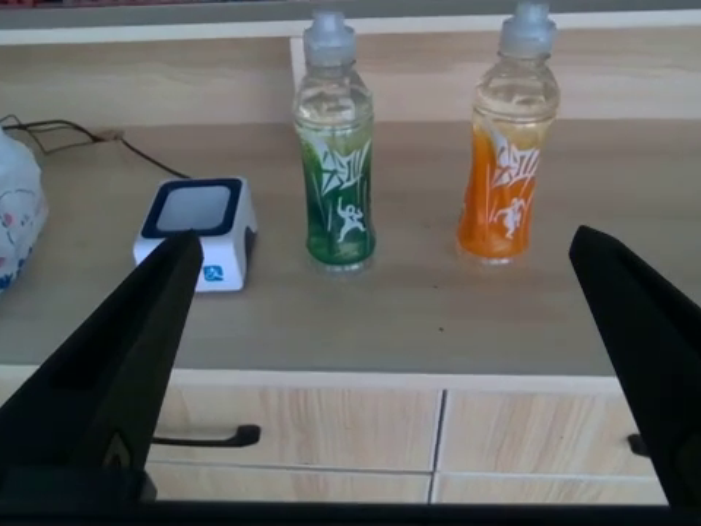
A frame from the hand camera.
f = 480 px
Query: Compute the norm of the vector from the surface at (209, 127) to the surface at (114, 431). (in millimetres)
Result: 751 mm
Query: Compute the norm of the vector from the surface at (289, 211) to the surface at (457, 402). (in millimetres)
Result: 291 mm
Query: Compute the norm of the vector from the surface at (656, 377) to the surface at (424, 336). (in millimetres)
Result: 315 mm
